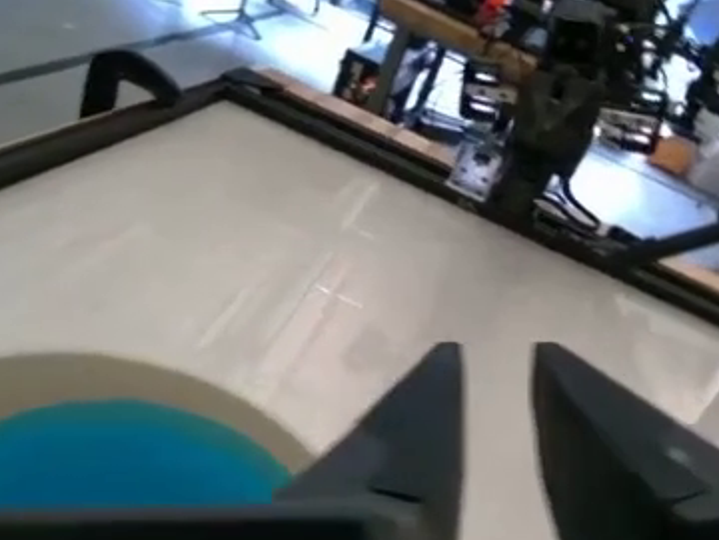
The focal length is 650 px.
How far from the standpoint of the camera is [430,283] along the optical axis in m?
0.59

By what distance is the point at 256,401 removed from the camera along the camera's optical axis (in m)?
0.40

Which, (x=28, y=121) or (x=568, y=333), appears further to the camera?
(x=28, y=121)

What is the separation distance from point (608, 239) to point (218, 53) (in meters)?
2.77

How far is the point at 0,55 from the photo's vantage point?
7.702 ft

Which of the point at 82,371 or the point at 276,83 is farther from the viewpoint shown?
the point at 276,83

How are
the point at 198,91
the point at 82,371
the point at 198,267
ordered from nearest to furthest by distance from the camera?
the point at 82,371 → the point at 198,267 → the point at 198,91

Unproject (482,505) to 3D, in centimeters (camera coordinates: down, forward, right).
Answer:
(14.3, 38.8, 7.5)

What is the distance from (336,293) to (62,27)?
273.6 cm

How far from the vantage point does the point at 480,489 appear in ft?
1.31

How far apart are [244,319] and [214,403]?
0.670 ft

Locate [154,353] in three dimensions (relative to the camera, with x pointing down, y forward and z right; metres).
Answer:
(0.050, 0.407, -0.121)

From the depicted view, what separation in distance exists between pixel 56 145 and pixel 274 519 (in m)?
0.57

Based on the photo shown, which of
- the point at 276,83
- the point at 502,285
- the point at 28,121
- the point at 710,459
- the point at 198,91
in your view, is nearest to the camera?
the point at 710,459

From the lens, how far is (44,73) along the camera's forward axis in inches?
93.58

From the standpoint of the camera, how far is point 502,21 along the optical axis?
1.97 m

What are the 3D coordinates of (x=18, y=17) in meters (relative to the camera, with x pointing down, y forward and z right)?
(-0.993, 2.684, -1.324)

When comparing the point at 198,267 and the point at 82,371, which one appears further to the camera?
the point at 198,267

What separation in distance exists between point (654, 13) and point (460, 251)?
0.29m

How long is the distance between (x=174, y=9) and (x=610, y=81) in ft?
11.16

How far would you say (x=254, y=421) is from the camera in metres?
0.26

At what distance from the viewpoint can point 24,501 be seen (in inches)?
7.79

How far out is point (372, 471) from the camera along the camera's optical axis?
65 millimetres
